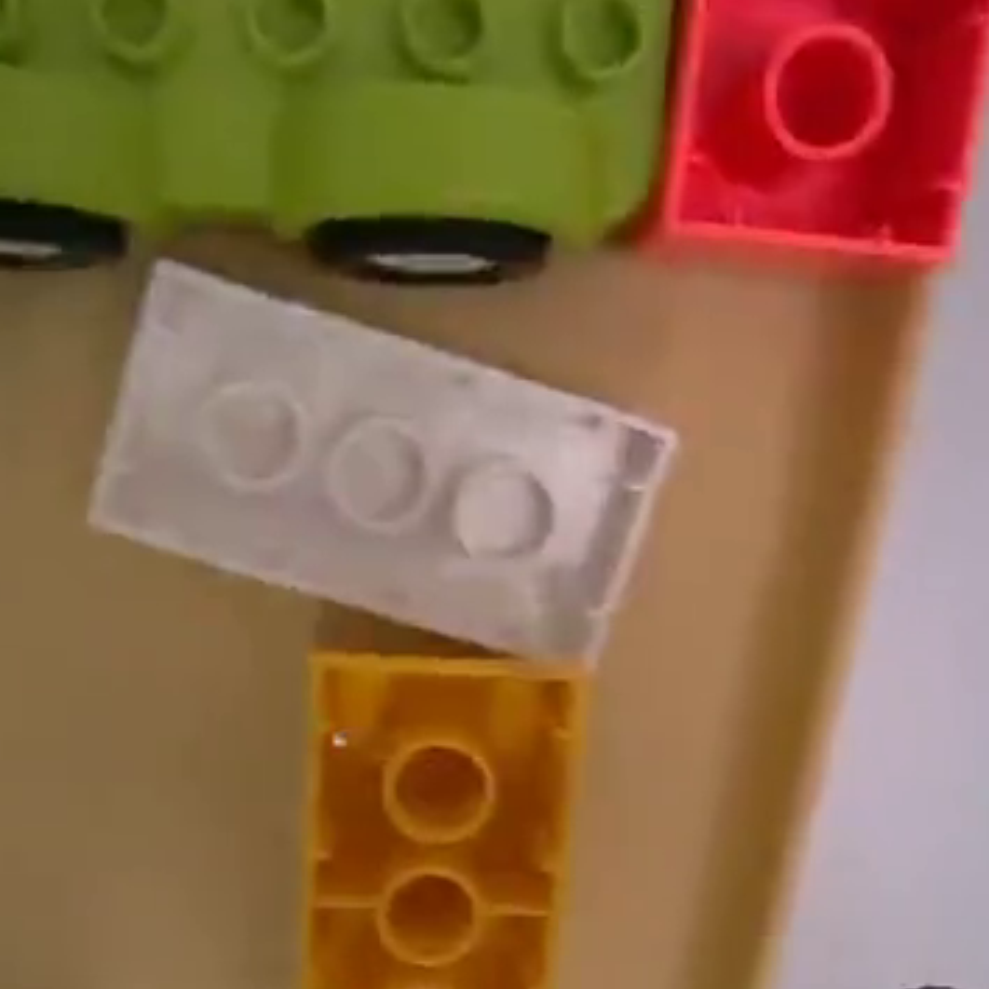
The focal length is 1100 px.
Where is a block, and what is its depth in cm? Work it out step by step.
Position in the image: (442, 758)
Edges: (308, 898), (559, 907)
Size in pixels = √((559 − 308)² + (907 − 898)²) = 251 px
Physical size ≈ 3.1 cm
Depth = focal length × physical size ÷ size in pixels = 1100 × 3.1 ÷ 251 = 13.6 cm
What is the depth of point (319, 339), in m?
0.127
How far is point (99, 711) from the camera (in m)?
0.152
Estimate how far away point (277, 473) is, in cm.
13.0
